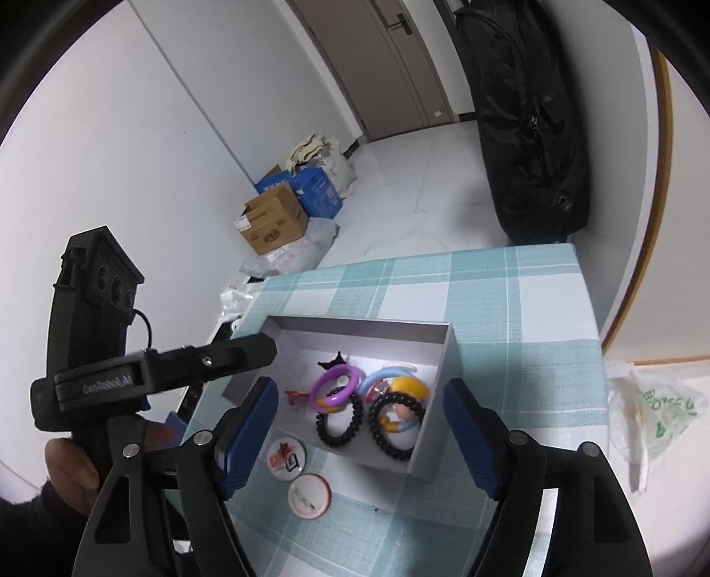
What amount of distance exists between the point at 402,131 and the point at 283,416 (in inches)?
99.65

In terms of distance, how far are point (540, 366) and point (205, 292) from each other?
120.4cm

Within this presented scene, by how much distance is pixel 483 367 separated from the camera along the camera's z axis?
0.641 ft

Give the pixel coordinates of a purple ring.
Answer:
(334, 387)

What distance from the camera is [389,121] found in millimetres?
2138

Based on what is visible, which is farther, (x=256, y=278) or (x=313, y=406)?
(x=256, y=278)

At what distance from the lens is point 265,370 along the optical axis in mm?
256

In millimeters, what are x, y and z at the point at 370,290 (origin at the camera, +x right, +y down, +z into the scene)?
(18, 2, 320)

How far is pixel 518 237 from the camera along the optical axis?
41.1cm

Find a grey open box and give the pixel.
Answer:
[449, 355]

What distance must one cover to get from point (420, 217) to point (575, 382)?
1075 millimetres

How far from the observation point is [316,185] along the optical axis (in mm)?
1328

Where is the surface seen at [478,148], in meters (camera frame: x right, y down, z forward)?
(0.753, -0.886, 1.421)

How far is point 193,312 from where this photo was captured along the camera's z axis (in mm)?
1014

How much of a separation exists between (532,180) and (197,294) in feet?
3.896

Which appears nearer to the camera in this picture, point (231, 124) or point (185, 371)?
point (185, 371)

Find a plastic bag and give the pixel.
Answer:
(648,417)

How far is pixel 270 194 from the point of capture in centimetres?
115.0

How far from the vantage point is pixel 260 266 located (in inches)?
47.08

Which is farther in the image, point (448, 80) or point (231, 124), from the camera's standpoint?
point (448, 80)
